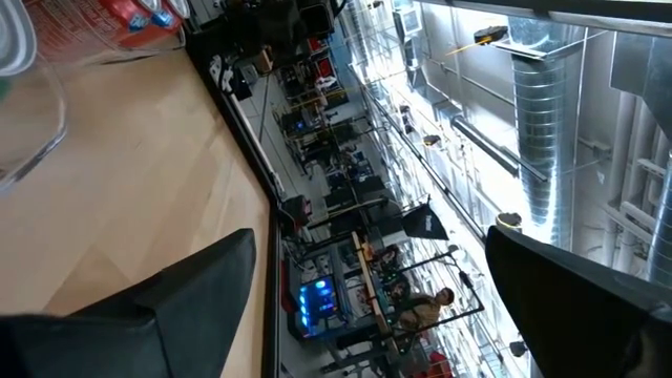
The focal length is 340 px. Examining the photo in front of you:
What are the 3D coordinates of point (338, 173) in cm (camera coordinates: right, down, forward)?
(5.2, -22.5, 486.5)

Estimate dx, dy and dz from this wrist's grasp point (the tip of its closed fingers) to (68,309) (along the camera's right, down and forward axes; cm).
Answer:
(-19.0, 6.2, 11.9)

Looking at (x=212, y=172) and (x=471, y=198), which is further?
(x=471, y=198)

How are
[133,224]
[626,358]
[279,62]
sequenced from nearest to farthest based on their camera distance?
[626,358]
[133,224]
[279,62]

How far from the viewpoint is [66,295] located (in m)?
0.23

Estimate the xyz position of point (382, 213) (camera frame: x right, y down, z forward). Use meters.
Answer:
(0.511, 0.257, 3.663)

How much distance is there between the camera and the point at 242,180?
70.6 centimetres

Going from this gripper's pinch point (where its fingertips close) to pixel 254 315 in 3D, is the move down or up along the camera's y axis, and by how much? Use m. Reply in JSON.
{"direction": "down", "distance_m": 0.175}

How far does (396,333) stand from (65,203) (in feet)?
11.21

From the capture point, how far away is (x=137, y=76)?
435 millimetres

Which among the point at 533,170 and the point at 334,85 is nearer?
the point at 533,170

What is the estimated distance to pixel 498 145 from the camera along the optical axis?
3.77 metres

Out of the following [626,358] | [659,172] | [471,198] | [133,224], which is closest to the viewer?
[626,358]

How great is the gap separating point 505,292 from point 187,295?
8.3 centimetres

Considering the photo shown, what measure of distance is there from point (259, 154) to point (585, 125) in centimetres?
295.1

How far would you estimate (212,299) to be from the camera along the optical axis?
0.08 meters

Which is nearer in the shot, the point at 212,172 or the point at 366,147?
the point at 212,172

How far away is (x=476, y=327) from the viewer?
13.251 ft

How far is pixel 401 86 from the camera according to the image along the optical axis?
16.478ft

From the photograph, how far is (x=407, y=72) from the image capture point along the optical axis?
4.97 m

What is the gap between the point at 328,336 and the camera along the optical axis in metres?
3.40

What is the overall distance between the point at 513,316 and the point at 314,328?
360.4 cm

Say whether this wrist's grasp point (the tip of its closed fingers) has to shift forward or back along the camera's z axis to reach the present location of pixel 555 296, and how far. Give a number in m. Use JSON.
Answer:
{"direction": "back", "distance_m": 0.033}

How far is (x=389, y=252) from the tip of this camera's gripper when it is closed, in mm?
3552

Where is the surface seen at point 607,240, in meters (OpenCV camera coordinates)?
(2.344, 0.442, 2.906)

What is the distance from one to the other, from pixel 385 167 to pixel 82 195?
4872mm

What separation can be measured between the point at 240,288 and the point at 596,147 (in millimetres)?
3398
